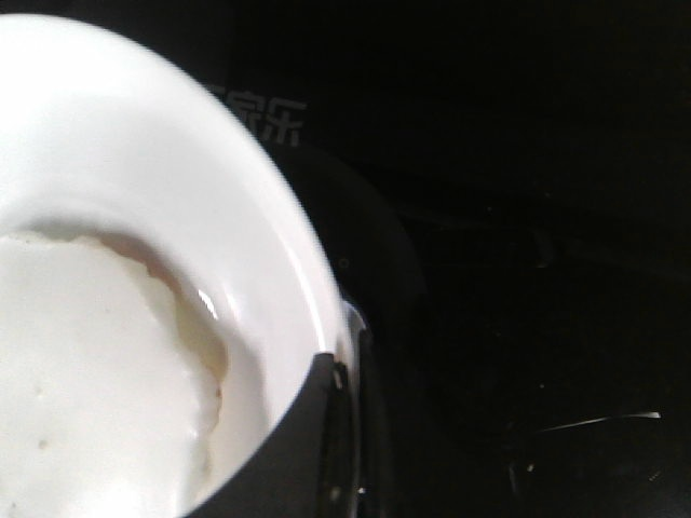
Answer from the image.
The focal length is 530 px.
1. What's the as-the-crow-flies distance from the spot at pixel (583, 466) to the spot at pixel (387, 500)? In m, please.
Approximately 0.115 meters.
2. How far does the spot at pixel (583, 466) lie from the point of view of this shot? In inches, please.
Estimated at 6.1 inches.
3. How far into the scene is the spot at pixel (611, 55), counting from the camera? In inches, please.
6.0 inches from the camera.
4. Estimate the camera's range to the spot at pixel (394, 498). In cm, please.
It's 6.4 centimeters away.
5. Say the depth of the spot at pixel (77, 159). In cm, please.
Close to 13.7 centimeters.
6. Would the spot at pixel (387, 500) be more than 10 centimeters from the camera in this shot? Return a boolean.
False
